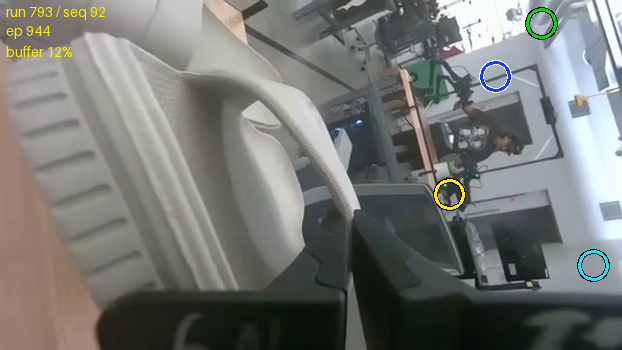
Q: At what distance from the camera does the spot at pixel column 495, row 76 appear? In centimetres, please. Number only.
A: 371
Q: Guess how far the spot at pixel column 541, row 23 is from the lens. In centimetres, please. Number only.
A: 356
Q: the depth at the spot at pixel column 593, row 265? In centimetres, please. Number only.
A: 326
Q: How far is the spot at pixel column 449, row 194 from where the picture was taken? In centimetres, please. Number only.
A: 341
